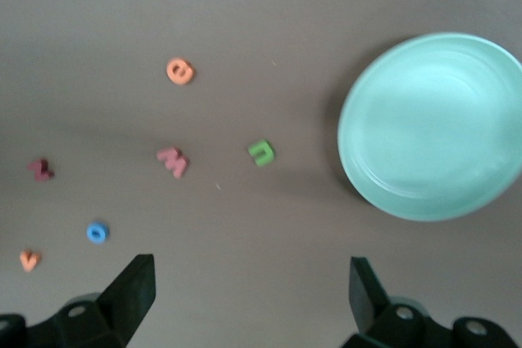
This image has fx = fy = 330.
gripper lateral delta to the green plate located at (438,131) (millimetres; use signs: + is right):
188
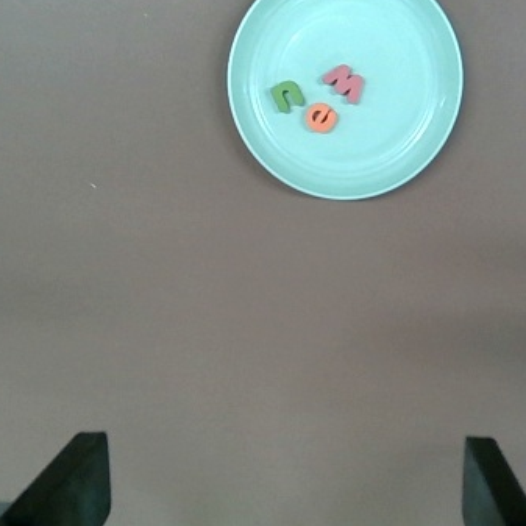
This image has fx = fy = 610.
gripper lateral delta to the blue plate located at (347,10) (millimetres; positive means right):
28
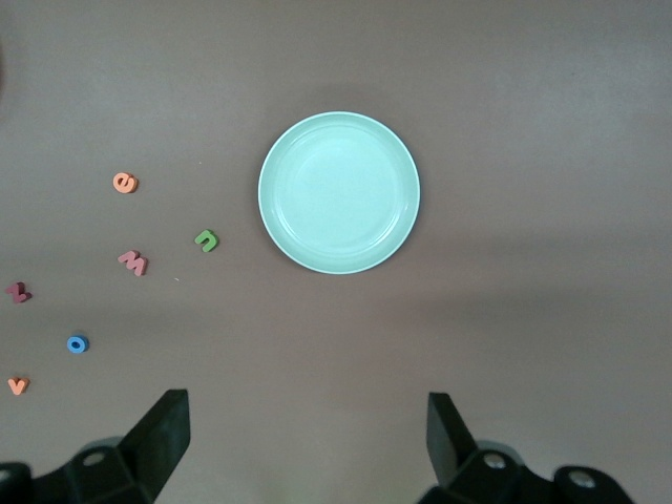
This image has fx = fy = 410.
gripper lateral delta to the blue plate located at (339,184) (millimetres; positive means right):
16
